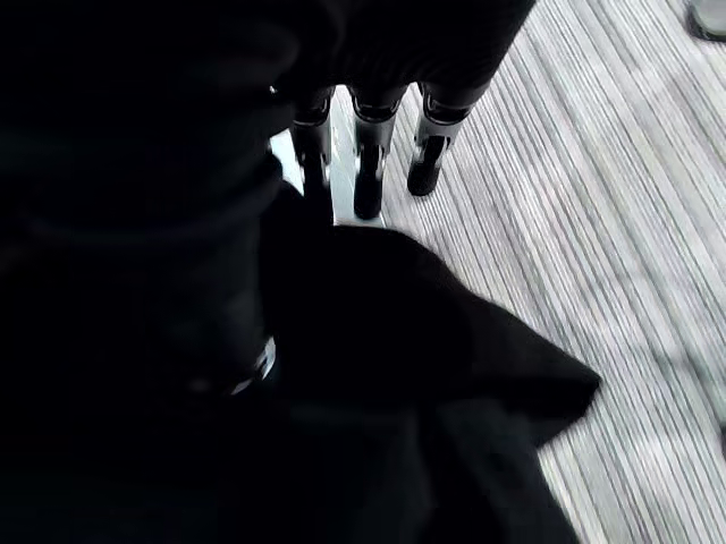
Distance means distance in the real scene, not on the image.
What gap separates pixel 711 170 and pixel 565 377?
32.1 centimetres

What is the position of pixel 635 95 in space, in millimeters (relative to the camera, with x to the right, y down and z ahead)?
(253, -168, 310)

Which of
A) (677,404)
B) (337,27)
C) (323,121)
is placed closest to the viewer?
(337,27)

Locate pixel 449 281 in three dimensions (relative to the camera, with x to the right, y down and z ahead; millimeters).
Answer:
(39, -3, 133)

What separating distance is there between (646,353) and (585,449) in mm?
93

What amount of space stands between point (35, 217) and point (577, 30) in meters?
0.446

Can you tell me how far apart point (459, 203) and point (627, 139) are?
5.71 inches

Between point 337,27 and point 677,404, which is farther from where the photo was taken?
point 677,404

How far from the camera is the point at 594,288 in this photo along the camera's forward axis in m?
0.308

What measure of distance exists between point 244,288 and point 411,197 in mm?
318

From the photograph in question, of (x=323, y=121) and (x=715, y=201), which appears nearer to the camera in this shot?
(x=323, y=121)

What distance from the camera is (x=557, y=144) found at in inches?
12.96

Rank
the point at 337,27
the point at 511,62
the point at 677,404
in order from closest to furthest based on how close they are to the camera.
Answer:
the point at 337,27, the point at 677,404, the point at 511,62

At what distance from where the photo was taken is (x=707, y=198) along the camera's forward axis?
285mm

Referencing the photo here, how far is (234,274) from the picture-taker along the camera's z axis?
0.264 feet

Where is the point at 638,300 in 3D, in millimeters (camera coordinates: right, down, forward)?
(242, 10, 296)

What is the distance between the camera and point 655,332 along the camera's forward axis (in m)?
0.290

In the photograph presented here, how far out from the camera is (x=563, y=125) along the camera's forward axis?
32.9 centimetres

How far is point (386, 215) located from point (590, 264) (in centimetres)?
19.1

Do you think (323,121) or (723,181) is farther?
(723,181)

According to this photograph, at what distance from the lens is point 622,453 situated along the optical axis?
291mm

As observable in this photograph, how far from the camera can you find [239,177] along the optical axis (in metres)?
0.061

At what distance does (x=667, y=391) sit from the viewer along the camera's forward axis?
28.4 cm
